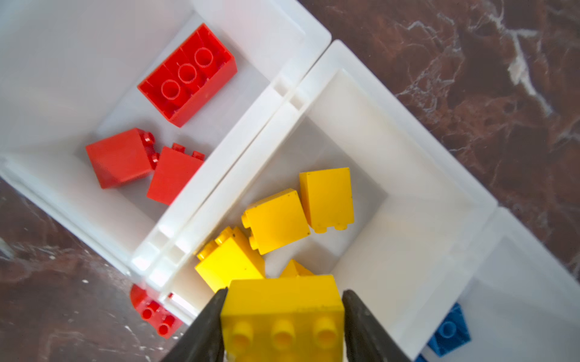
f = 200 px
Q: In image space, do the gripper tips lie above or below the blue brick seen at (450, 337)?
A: above
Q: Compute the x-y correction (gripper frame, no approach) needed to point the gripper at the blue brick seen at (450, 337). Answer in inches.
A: right: 5.7 inches; down: 3.9 inches
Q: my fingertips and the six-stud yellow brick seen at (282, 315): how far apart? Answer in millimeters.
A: 22 millimeters
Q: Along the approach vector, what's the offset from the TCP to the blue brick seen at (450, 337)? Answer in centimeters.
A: 3.6 centimeters
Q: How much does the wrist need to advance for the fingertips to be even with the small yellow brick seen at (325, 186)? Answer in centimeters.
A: 6.7 centimeters
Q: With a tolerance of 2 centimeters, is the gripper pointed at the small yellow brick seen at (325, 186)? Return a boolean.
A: false
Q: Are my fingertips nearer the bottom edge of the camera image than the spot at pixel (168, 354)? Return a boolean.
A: false
